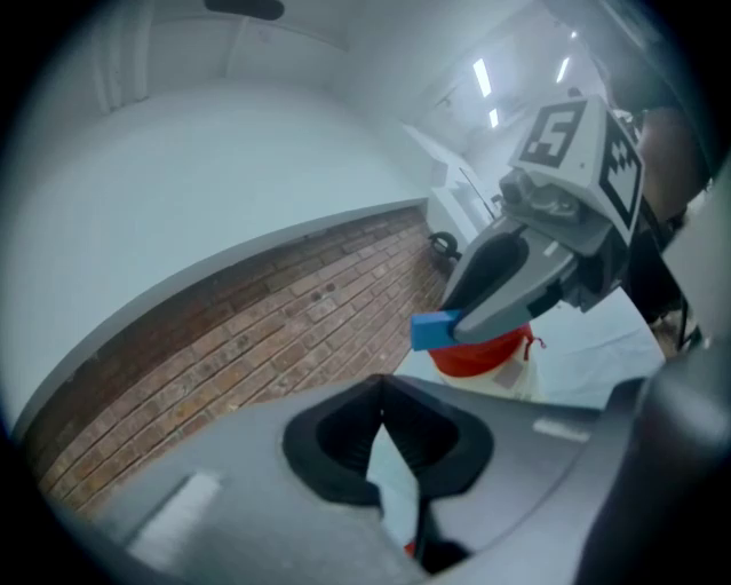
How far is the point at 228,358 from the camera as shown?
0.409m

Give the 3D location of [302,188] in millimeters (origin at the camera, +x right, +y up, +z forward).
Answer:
(-240, 393, 573)

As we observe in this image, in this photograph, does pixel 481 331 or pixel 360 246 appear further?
pixel 360 246

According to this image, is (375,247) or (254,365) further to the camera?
(375,247)

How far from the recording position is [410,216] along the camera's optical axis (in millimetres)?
1160

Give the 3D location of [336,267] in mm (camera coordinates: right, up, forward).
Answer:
(-120, 105, 708)

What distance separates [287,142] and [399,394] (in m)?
0.988

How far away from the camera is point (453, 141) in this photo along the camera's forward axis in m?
3.098

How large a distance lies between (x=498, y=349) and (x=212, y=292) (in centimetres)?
70.0

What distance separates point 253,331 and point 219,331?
0.340 feet

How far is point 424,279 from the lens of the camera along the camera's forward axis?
39.57 inches

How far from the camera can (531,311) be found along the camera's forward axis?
0.084m

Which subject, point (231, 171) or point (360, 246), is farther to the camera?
point (360, 246)

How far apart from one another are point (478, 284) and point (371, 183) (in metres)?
0.892

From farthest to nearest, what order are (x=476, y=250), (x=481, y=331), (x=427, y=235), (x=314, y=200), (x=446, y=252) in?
(x=427, y=235), (x=446, y=252), (x=314, y=200), (x=476, y=250), (x=481, y=331)

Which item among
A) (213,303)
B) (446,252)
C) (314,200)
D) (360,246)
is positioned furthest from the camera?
(446,252)

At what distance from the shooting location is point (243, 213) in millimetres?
428

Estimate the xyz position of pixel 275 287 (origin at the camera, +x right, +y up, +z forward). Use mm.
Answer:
(-309, 15, 551)

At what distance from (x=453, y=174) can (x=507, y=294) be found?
106.64 inches

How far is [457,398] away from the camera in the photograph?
0.067m

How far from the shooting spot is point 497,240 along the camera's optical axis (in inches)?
4.84

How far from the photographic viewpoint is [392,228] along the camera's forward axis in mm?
1004

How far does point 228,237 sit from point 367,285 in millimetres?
550
